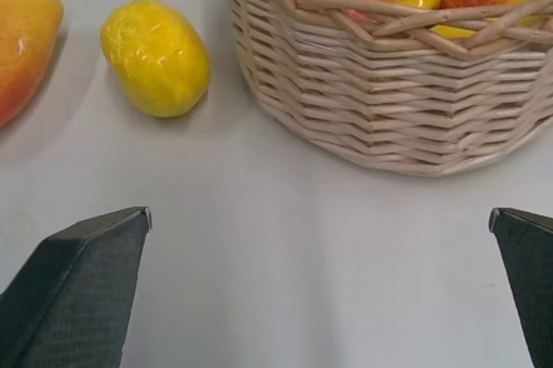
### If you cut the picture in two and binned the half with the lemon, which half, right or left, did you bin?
Left

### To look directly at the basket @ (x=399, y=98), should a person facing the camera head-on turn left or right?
Left

